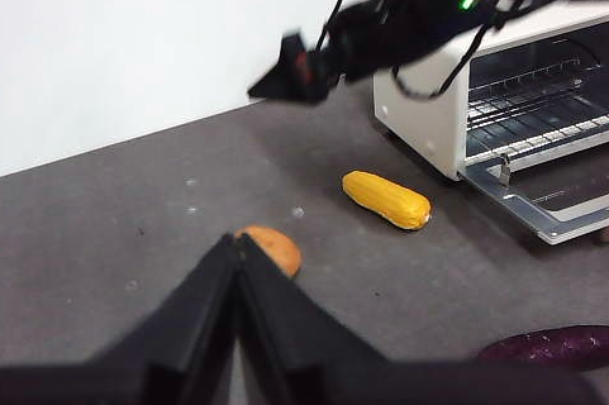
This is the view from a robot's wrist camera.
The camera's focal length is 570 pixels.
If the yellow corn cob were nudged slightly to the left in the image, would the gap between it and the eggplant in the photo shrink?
no
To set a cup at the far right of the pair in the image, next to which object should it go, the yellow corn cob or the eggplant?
the eggplant
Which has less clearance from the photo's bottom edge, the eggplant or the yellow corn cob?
the eggplant
